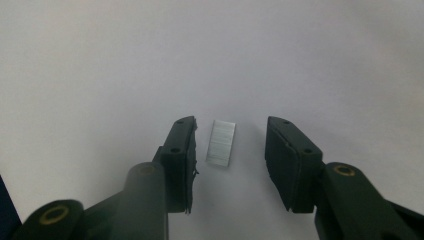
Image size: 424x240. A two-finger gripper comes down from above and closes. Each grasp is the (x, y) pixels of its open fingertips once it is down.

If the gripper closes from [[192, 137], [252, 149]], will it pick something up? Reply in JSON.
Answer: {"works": true}

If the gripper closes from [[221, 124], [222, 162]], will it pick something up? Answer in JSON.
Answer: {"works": false, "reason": "too_narrow"}

